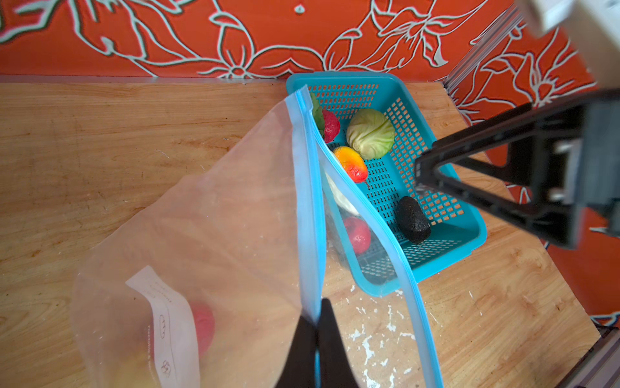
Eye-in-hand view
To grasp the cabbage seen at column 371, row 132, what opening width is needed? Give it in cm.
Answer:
9.6 cm.
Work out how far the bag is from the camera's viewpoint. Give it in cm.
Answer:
30.5 cm.
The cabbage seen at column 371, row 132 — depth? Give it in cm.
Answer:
41.8 cm.
